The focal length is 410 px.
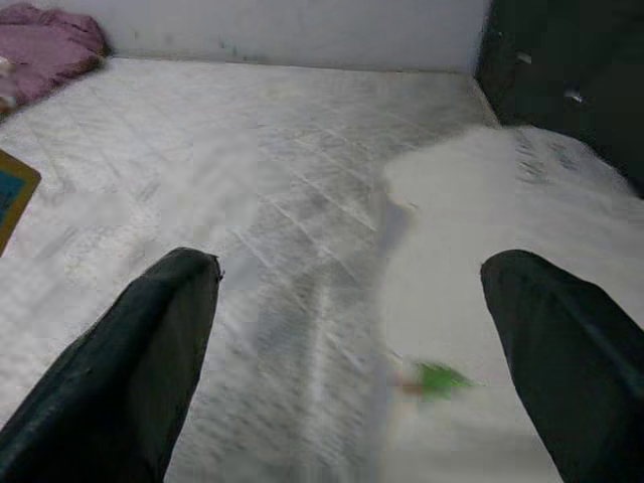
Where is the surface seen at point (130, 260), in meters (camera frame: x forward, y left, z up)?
(0.617, 0.283, -0.033)

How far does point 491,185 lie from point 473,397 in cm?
25.2

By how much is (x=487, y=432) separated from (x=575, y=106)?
593 millimetres

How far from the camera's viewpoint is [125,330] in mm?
64

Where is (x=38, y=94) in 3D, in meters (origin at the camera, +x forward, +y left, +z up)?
(1.145, 0.778, 0.399)

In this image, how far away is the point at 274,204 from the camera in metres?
0.739

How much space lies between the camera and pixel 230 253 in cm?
63.4

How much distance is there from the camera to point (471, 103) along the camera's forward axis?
43.76 inches

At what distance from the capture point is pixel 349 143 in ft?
3.069

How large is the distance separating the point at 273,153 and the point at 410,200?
0.446m

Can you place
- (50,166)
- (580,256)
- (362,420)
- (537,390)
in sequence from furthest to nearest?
(50,166) → (362,420) → (580,256) → (537,390)

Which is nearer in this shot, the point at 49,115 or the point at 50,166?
the point at 50,166

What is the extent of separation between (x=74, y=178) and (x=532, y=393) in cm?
90.8

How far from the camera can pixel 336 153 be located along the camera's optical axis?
0.896 metres

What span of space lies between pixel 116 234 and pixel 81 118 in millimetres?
555

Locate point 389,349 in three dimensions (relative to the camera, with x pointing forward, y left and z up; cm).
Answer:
(38.2, -6.4, -10.3)

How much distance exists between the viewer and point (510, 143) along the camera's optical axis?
1.771 ft

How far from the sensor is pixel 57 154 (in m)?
0.889

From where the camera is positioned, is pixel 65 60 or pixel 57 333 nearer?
pixel 57 333

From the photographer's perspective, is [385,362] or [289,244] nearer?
[385,362]

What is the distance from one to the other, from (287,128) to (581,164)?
665 millimetres

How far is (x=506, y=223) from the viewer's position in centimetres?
39.9

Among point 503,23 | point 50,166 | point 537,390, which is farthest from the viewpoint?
point 503,23
